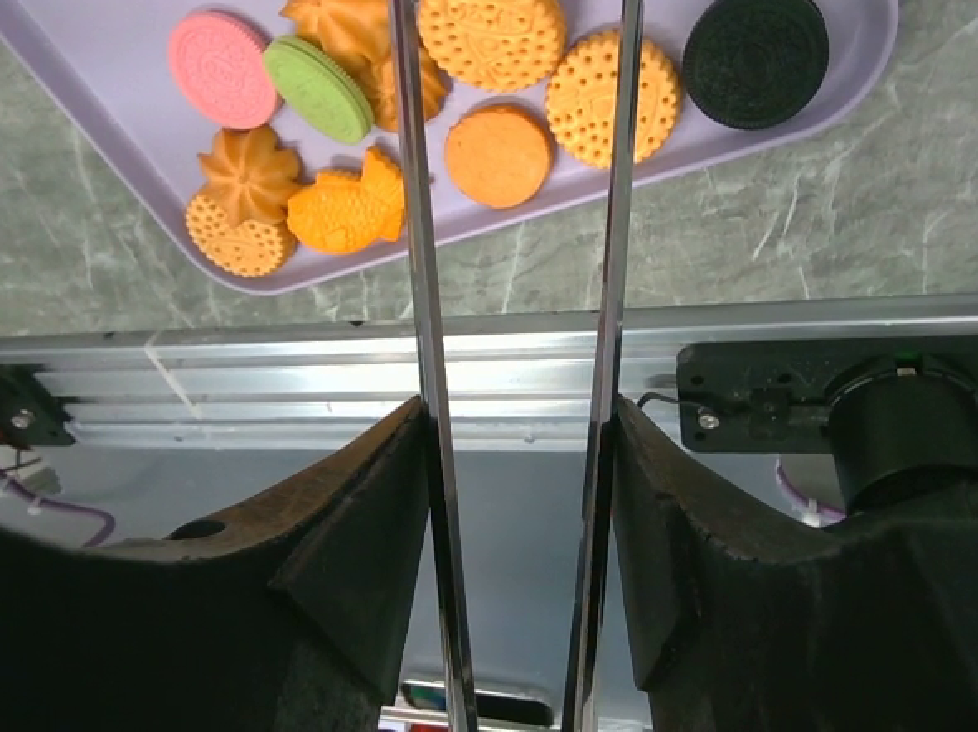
(1) Knock the orange cookie at pixel (491, 19) into the pink cookie at pixel (216, 52): which way does the pink cookie at pixel (216, 52) go on camera, right or left?
Solution: left
(2) If the orange cookie at pixel (491, 19) were pushed straight away from the golden cookie at pixel (249, 250), which way would it move from the camera's view, right or left?
Solution: right
(3) Which way should the camera pan to bring the lilac tray at pixel (90, 7) to the middle of the frame: left or right?
Solution: left
(4) To open up the sideways distance to the golden cookie at pixel (249, 250), should the arm shift right or left as seen by the wrist camera?
Solution: right
